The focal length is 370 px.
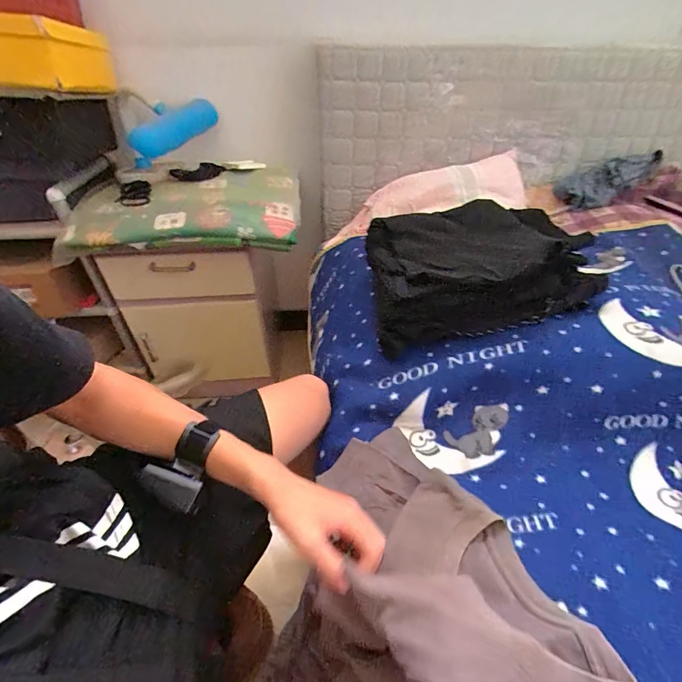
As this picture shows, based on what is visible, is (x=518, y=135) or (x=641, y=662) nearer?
(x=641, y=662)

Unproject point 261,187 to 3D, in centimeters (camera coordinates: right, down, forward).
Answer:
(-22.0, -42.2, 101.6)

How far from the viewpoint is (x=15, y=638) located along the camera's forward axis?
0.935ft

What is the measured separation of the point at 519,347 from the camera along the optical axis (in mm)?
603

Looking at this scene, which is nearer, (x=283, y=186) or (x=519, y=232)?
(x=519, y=232)

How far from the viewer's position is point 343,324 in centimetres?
79.8

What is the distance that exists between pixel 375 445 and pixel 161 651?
1.099 feet

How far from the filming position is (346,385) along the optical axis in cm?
66.1

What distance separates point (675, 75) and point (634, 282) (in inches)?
32.21

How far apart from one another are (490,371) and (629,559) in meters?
0.290

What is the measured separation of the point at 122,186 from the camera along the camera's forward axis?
1009 millimetres

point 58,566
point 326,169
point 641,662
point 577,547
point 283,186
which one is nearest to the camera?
point 58,566

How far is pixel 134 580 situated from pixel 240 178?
3.234 feet

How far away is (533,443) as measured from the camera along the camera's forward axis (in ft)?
1.892

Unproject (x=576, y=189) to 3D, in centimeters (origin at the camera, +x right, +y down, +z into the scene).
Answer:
(69.6, -44.8, 109.1)

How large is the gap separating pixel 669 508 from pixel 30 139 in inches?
58.50

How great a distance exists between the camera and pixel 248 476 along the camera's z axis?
1.236 feet

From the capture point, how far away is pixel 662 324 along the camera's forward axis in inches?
24.98

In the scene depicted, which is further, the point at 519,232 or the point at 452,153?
the point at 452,153

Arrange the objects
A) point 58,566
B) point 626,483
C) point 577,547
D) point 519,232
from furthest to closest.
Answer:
1. point 519,232
2. point 626,483
3. point 577,547
4. point 58,566

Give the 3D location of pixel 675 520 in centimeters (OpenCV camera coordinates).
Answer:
(46.3, 24.8, 50.9)

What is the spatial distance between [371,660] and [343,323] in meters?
0.560

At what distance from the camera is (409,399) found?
606 mm
